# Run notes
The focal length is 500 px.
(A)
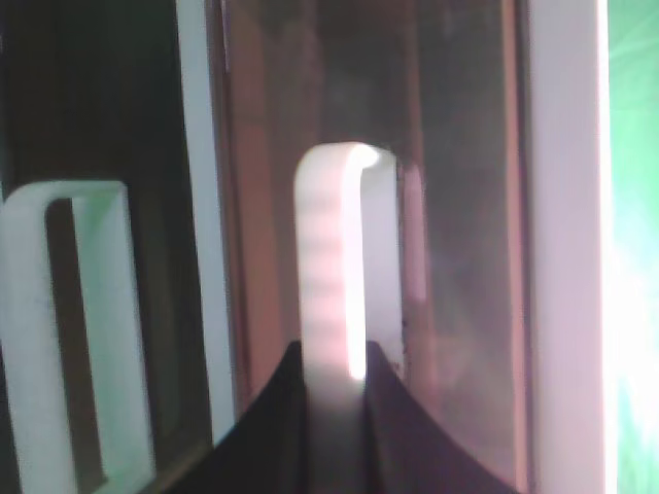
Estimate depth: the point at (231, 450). Roughly 7.4 cm.
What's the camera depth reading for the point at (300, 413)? Roughly 8.7 cm.
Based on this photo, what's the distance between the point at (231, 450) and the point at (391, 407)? Roughly 2.8 cm.
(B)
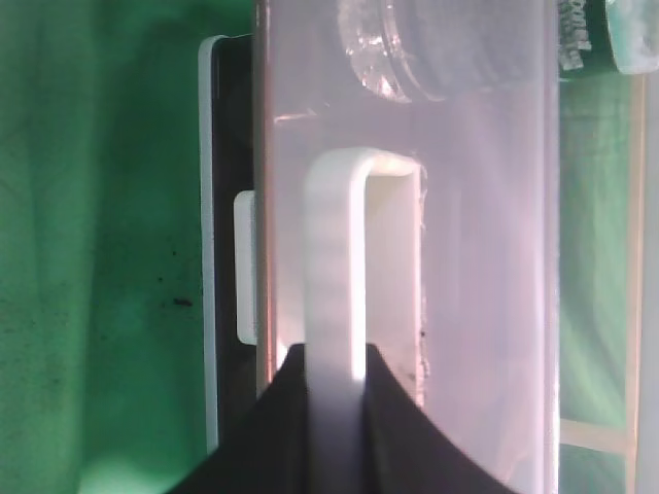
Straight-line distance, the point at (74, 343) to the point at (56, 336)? Roughly 1.1 cm.
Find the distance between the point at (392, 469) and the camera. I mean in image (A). Roughly 7.1 cm.
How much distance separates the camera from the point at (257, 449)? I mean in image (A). Roughly 7.4 cm.
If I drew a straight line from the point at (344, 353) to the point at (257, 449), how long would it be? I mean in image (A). Roughly 2.4 cm.
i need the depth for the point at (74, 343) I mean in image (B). Roughly 25.8 cm.
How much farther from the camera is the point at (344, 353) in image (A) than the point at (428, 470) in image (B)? 2.3 cm.
